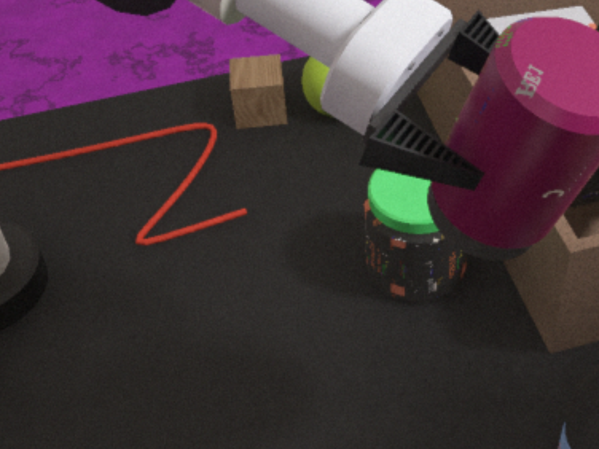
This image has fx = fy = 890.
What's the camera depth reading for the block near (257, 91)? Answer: 88.1 cm.
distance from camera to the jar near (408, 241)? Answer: 68.5 cm.
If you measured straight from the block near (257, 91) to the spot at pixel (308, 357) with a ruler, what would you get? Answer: 29.3 cm.
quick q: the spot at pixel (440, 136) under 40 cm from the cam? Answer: No.
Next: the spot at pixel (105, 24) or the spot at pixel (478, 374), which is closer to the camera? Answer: The spot at pixel (478, 374).
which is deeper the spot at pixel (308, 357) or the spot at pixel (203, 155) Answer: The spot at pixel (203, 155).
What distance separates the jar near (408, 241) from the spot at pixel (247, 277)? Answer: 16.0 cm.
